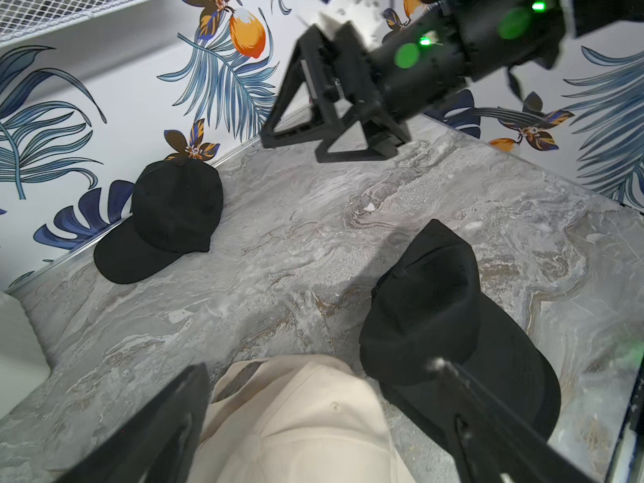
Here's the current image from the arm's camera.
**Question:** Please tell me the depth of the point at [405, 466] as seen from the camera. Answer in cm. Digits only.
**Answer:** 30.7

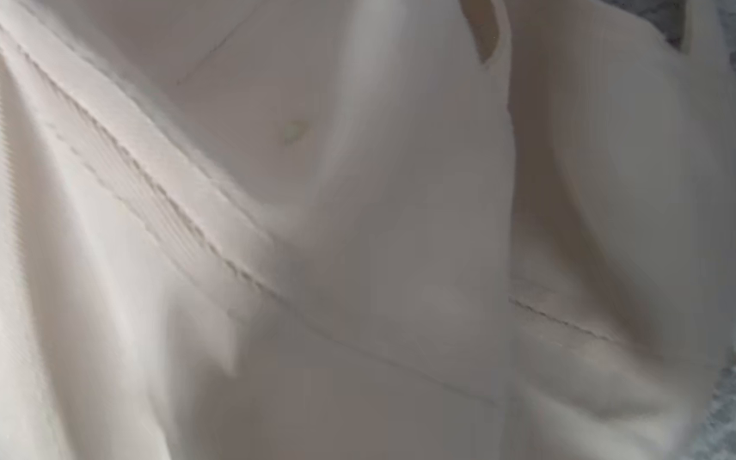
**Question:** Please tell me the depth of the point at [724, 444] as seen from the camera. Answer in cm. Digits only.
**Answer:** 19.2

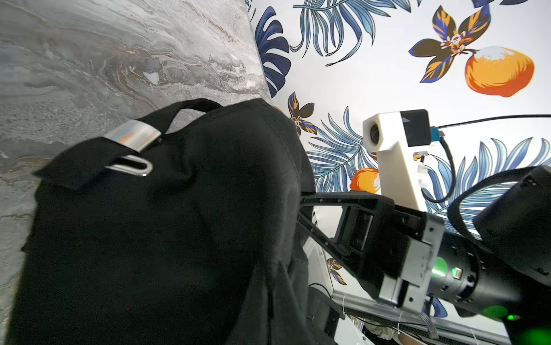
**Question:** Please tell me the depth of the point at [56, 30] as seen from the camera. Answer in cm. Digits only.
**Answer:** 21.2

